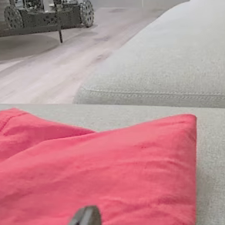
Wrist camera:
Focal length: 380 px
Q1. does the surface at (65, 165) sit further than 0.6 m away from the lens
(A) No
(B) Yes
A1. (A)

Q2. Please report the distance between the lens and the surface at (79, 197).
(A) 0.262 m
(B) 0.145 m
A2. (A)

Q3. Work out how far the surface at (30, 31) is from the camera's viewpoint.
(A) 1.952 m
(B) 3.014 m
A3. (B)

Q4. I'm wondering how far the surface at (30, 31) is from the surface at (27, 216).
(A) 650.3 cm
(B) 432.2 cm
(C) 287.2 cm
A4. (C)

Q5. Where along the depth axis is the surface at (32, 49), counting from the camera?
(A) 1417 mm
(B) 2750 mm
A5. (B)

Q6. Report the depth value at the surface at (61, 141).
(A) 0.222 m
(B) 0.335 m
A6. (B)

